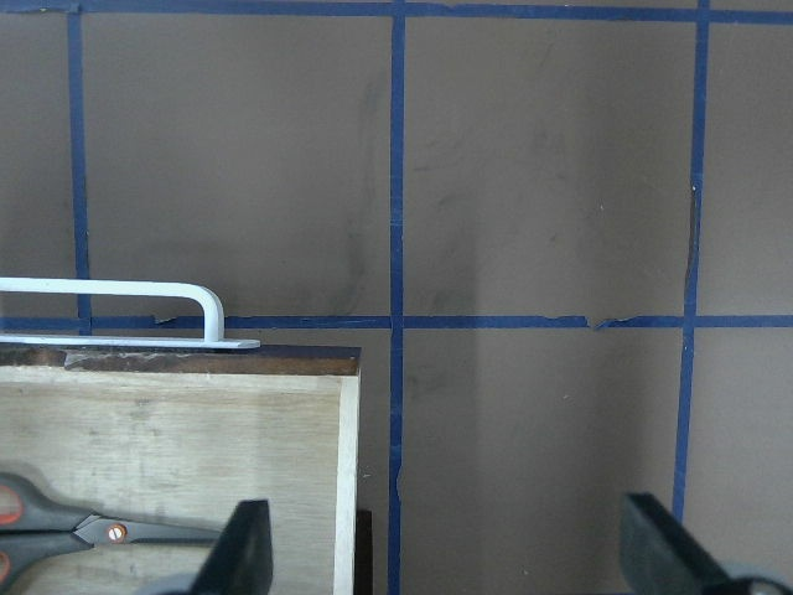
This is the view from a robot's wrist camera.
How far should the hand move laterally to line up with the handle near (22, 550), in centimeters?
23.0 centimeters to the left

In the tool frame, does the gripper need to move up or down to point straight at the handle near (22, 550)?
Down

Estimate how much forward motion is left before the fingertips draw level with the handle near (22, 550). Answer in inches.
Approx. 6.3 inches

